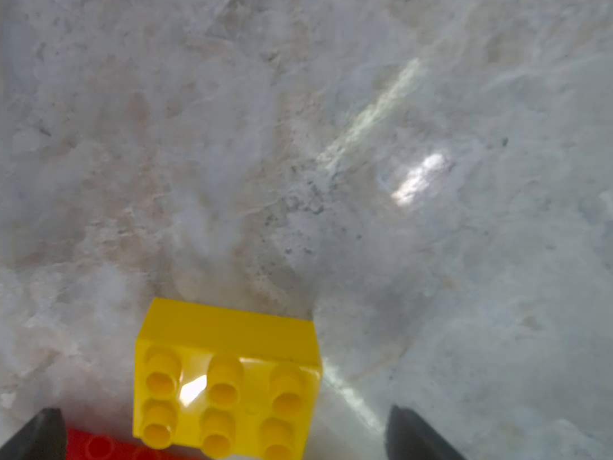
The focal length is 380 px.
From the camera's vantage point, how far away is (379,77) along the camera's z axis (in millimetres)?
92

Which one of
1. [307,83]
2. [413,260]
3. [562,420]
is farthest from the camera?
[562,420]

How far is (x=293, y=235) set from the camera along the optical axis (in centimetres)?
10.4

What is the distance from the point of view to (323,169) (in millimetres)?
98

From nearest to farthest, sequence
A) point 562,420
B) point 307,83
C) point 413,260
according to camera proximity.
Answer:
point 307,83 → point 413,260 → point 562,420

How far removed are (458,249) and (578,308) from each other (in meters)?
0.038

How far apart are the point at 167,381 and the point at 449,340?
0.265 feet

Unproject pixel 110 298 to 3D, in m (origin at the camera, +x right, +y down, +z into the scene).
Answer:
(-0.059, 0.020, 0.106)

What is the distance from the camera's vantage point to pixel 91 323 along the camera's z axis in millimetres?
108

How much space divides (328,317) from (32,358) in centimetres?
9.7

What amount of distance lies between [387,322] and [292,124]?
6.1cm

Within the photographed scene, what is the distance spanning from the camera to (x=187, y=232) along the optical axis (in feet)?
0.330

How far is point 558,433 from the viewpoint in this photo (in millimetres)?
138

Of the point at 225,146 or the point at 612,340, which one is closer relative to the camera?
the point at 225,146

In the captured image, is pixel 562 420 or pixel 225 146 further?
pixel 562 420

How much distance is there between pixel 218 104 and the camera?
89 millimetres

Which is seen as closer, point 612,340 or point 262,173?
point 262,173

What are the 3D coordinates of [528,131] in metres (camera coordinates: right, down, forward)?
(0.050, -0.022, 0.101)

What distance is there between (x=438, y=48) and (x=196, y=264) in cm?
7.8

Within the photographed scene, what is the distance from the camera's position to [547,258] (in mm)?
114

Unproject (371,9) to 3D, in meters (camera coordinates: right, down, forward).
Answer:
(0.013, -0.046, 0.086)

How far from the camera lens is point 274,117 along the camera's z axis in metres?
0.092

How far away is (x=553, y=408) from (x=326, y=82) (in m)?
0.115
